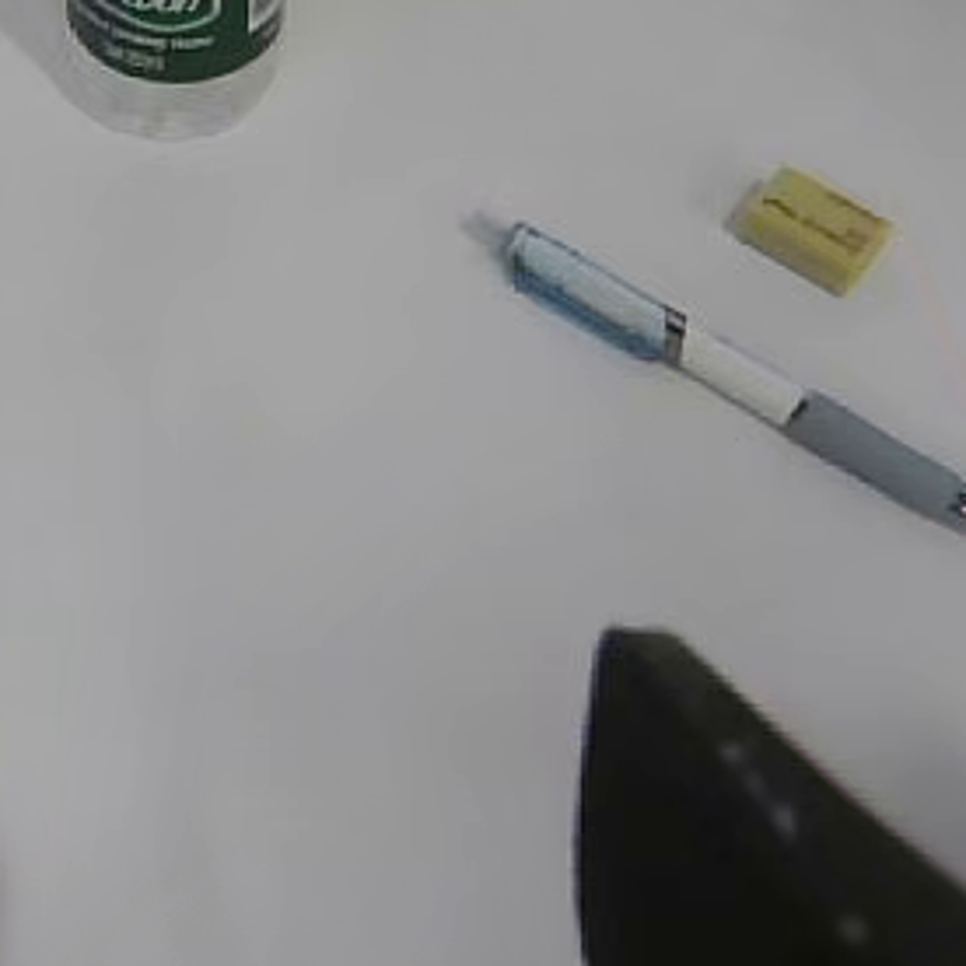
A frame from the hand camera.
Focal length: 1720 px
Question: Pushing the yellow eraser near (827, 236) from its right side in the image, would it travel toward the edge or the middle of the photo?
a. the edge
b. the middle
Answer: b

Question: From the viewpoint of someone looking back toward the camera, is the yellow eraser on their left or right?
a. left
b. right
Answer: a

